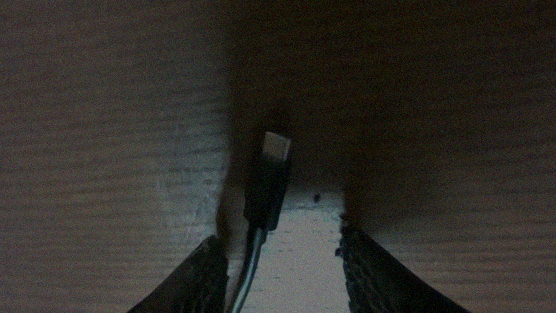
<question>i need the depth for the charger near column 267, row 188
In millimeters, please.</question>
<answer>around 84 mm</answer>
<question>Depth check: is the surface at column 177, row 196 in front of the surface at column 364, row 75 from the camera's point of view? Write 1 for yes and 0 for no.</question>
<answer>0</answer>
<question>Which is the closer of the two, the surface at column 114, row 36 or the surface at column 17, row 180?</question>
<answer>the surface at column 114, row 36</answer>
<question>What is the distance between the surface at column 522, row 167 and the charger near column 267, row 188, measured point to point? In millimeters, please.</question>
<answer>around 72 mm</answer>
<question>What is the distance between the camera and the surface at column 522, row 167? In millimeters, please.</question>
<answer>around 77 mm</answer>
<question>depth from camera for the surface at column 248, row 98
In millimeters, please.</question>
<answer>around 78 mm</answer>
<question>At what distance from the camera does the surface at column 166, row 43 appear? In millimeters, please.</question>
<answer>around 75 mm</answer>
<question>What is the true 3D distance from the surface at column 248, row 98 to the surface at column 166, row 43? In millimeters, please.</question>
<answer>around 26 mm</answer>
